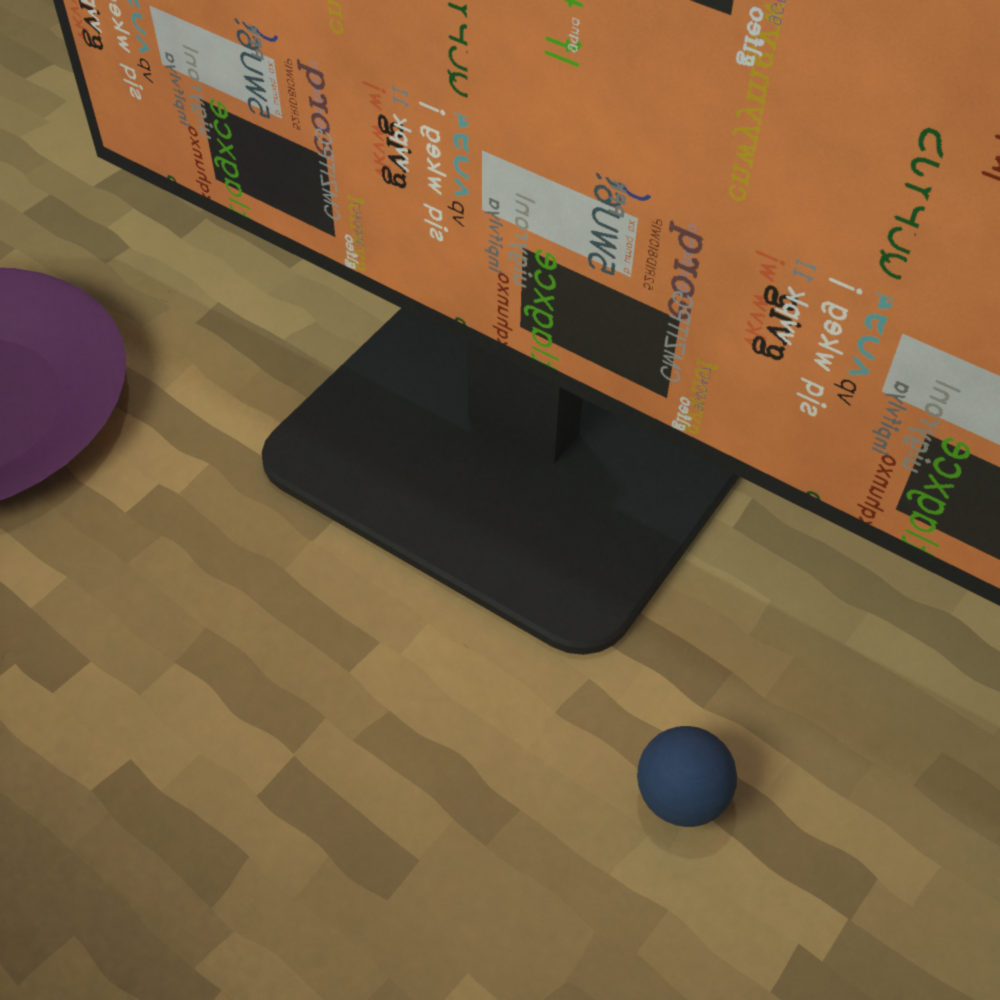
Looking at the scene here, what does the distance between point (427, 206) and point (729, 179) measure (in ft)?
0.527

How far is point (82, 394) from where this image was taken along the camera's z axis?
70.9 centimetres

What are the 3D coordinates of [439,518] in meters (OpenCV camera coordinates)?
(-0.031, 0.009, 0.661)

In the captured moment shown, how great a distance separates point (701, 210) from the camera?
19.50 inches

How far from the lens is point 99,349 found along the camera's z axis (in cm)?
72.1

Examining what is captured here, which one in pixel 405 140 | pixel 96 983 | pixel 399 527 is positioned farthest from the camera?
pixel 399 527

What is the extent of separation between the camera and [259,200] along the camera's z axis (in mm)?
660

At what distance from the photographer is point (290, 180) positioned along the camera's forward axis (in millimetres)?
633

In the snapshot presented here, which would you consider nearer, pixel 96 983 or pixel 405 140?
pixel 96 983

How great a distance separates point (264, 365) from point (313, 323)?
0.042 m

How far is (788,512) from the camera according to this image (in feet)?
2.225

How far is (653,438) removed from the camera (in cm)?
69.5

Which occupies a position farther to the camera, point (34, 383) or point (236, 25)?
point (34, 383)

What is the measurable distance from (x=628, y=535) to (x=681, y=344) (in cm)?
13.4

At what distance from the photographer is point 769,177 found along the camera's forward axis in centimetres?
46.7

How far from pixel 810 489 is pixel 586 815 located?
17.3cm

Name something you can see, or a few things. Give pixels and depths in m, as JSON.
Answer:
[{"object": "monitor", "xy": [606, 263], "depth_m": 0.545}]

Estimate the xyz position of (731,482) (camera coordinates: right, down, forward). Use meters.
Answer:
(0.121, -0.009, 0.679)
